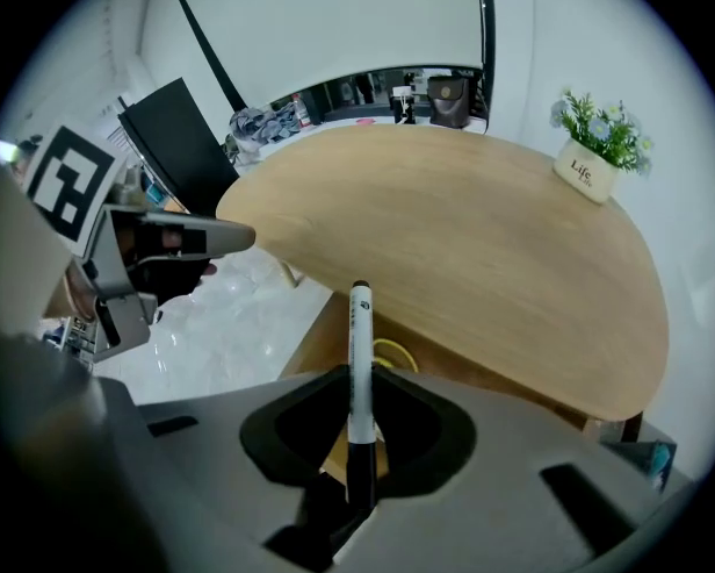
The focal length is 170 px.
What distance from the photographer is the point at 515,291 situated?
123 mm

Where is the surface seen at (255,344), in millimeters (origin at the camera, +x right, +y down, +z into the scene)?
(-438, 253, 684)

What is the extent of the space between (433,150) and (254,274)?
93.2cm

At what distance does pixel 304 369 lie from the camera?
0.193m

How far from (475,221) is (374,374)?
18.6 cm

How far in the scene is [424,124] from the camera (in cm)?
52.2

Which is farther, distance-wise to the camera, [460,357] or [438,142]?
[438,142]

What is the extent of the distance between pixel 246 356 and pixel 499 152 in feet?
3.424

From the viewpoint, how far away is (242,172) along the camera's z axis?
48.85 inches

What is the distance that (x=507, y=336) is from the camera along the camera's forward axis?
0.359 feet

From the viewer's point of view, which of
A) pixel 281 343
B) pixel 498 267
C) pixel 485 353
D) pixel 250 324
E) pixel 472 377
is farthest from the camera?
pixel 250 324

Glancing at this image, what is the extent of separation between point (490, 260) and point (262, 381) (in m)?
0.795

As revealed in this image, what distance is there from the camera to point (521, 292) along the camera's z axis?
0.121 meters

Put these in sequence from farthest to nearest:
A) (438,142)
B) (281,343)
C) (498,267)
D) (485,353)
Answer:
(281,343)
(438,142)
(498,267)
(485,353)

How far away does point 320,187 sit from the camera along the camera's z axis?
10.35 inches

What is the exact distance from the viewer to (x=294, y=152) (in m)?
0.411

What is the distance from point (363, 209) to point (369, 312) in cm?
14.3

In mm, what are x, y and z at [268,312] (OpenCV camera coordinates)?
(-399, 116, 741)

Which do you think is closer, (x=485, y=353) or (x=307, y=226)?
(x=485, y=353)

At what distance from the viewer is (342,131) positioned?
42.4 cm

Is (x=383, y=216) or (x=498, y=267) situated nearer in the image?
(x=498, y=267)

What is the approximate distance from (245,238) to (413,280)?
158mm

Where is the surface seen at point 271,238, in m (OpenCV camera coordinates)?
(-0.120, -0.065, 0.225)
